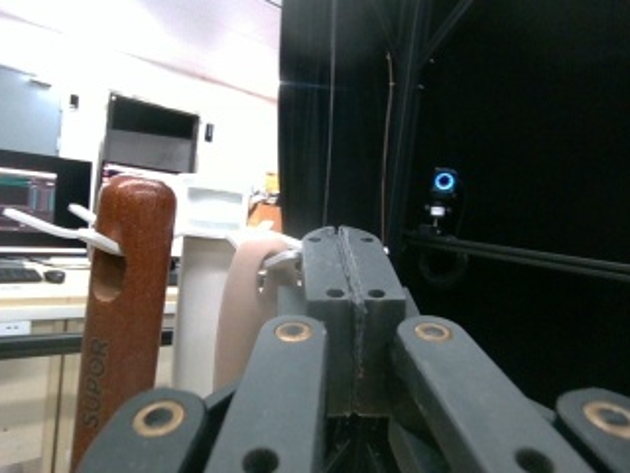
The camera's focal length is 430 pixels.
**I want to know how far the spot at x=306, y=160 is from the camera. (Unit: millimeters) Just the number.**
1494

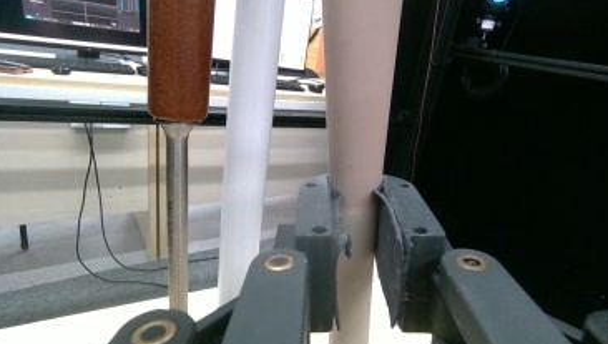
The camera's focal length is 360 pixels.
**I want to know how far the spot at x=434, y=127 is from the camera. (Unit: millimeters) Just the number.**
1352

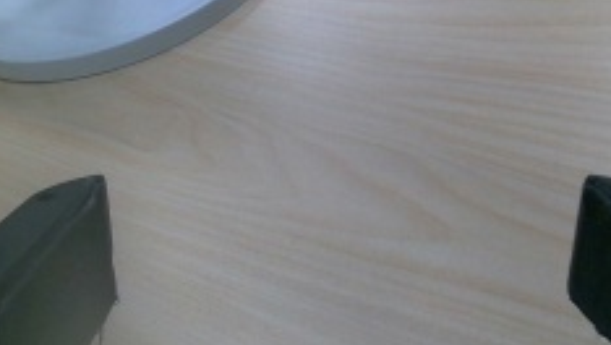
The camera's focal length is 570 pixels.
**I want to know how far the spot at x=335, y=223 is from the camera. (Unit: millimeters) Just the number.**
193

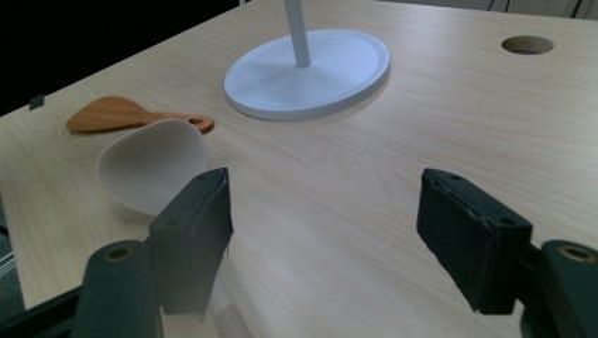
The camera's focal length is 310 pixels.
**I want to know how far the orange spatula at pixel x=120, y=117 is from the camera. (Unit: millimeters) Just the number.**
374

